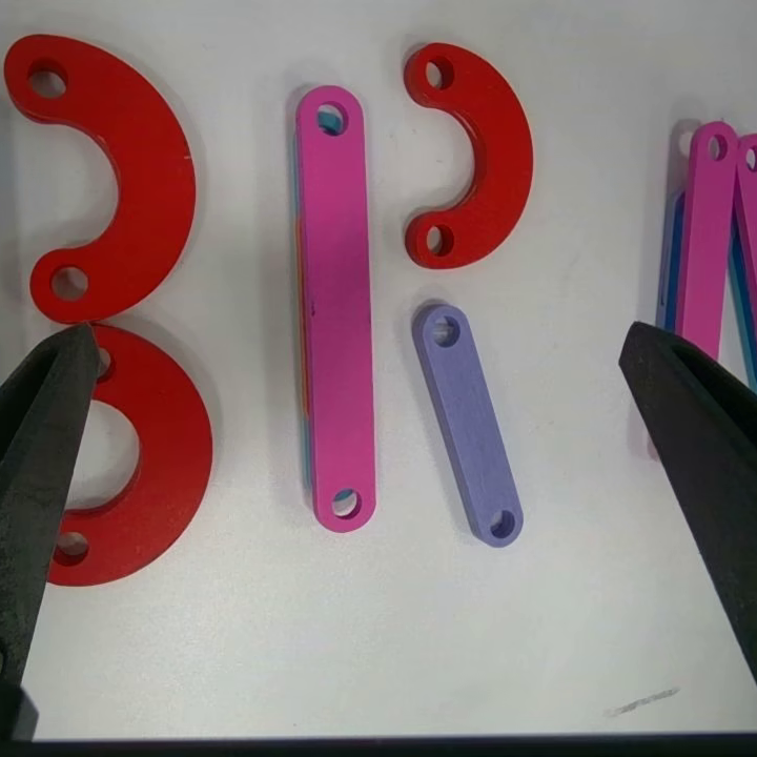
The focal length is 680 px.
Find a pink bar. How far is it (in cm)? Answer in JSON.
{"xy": [330, 154], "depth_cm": 19.6}
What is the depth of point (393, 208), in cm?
21.3
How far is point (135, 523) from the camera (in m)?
0.188
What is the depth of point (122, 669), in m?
0.198
